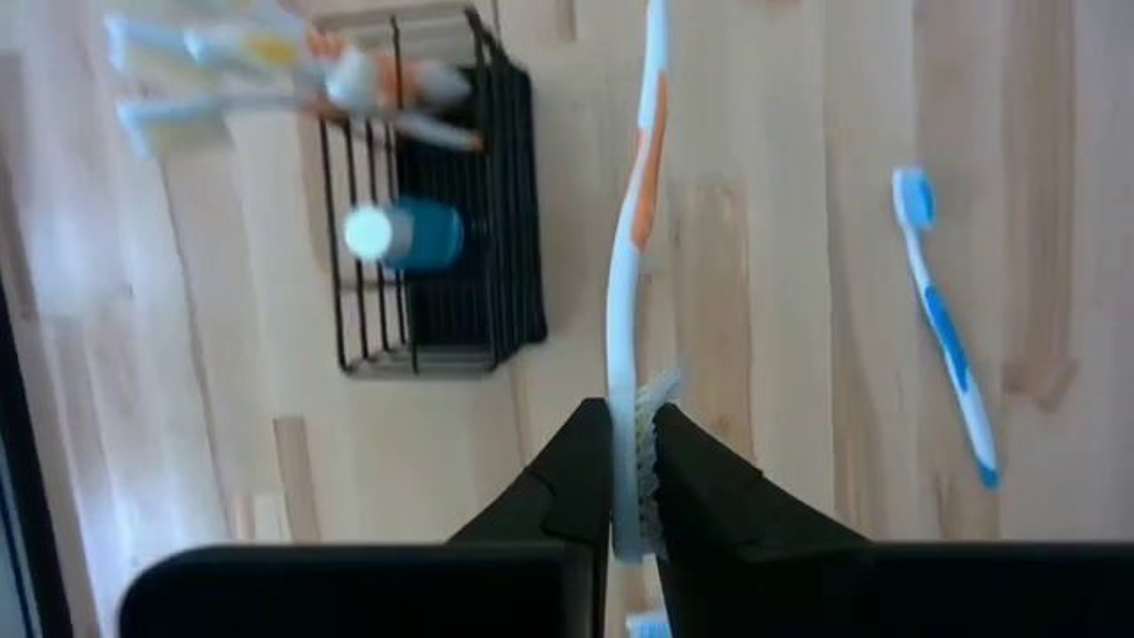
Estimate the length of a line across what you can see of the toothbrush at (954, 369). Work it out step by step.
Real span ≈ 18.4 cm
Edge pixels: (905, 166), (983, 485)
Span in the image = sqrt((983 - 905)^2 + (485 - 166)^2) = 328 px
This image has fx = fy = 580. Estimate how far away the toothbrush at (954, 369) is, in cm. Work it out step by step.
Depth = focal length * real span / span in the image = 580 * 18.4 / 328 = 32.5 cm
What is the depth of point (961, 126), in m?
0.302
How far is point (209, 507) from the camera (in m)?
0.385
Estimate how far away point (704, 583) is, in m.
0.068
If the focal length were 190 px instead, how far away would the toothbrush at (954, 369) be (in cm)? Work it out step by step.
Depth = focal length * real span / span in the image = 190 * 18.4 / 328 = 10.7 cm
